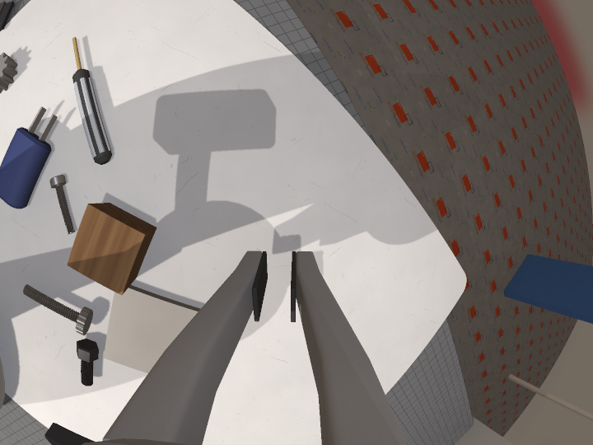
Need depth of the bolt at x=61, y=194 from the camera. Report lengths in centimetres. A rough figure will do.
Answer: 13
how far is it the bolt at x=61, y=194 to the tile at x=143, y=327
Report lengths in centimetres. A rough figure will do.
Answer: 10
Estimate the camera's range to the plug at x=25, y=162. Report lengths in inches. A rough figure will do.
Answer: 4
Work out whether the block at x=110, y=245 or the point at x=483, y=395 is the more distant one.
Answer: point at x=483, y=395
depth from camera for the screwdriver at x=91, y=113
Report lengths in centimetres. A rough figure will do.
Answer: 13
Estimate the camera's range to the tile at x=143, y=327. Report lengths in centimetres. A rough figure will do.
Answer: 16
